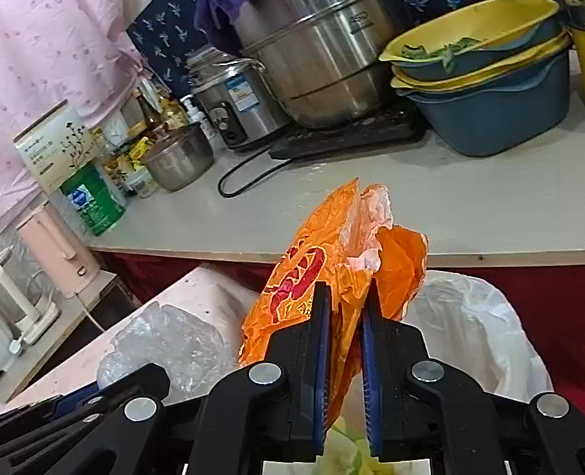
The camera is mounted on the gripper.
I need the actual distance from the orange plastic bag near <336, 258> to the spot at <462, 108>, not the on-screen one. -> The 3D distance between the orange plastic bag near <336, 258> and the spot at <462, 108> comes to 332 millimeters.
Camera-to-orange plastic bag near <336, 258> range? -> The orange plastic bag near <336, 258> appears at a camera distance of 123 millimeters.
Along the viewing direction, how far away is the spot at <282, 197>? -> Judging by eye, the spot at <282, 197> is 618 millimeters from the camera.
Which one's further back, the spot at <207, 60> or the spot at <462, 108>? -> Comparing how far the spot at <207, 60> and the spot at <462, 108> are from the camera, the farther is the spot at <207, 60>.
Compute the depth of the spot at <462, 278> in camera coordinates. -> The distance between the lens and the spot at <462, 278> is 313 millimeters.
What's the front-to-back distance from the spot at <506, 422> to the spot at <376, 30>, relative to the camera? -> How much farther the spot at <376, 30> is than the spot at <506, 422> from the camera: 448 millimeters.
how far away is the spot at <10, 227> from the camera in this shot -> Seen from the camera, the spot at <10, 227> lies at a depth of 1029 millimeters.
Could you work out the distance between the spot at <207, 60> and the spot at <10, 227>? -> The straight-line distance between the spot at <207, 60> and the spot at <10, 227> is 813 millimeters.
